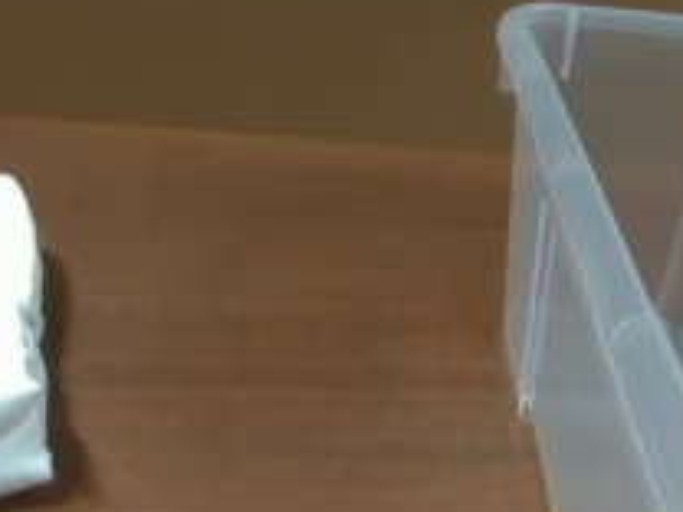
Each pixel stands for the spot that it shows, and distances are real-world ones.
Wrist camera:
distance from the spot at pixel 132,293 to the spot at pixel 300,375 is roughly 3.4in
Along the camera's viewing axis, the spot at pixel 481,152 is 23.7in out.
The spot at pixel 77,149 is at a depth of 22.5in.
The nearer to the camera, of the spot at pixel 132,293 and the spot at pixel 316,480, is the spot at pixel 316,480.
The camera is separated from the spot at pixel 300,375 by 16.2in.
